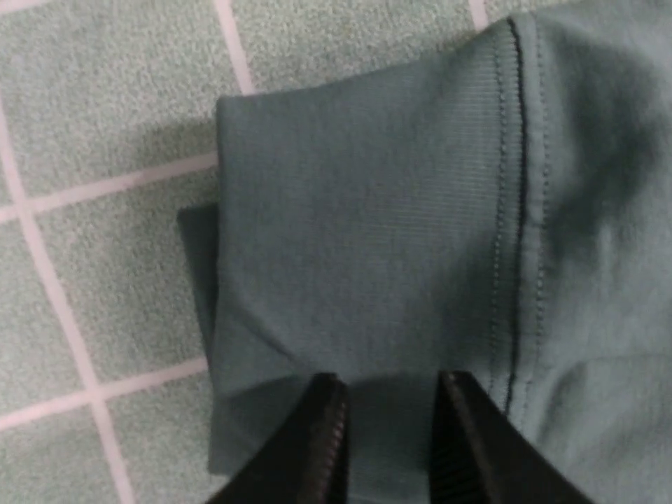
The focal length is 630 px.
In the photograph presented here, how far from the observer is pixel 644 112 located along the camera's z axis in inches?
3.96

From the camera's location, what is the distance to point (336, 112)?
0.353 ft

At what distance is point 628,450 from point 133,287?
91 millimetres

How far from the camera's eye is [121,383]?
11.8cm

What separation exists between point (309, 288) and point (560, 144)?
4.8 centimetres

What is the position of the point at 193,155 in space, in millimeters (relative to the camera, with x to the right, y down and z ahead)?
(-25, -17, 115)

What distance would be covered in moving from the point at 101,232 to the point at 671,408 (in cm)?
10.5

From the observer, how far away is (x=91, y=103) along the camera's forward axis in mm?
116

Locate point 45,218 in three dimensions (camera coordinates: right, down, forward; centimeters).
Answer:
(-5.2, -0.6, 11.8)

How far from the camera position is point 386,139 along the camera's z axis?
10.6 cm

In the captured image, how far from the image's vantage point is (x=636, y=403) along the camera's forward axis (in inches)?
4.15

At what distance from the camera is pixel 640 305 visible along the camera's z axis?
10.1cm

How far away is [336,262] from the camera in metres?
0.104

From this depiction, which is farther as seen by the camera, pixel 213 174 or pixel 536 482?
pixel 213 174

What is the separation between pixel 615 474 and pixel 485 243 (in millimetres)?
46

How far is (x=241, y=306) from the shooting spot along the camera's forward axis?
10.5 cm

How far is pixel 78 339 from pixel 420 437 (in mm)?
64

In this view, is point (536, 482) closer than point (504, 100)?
Yes

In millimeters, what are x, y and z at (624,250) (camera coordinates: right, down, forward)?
(46, 0, 99)

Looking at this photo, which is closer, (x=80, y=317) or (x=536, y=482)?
(x=536, y=482)

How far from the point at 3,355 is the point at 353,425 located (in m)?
0.065
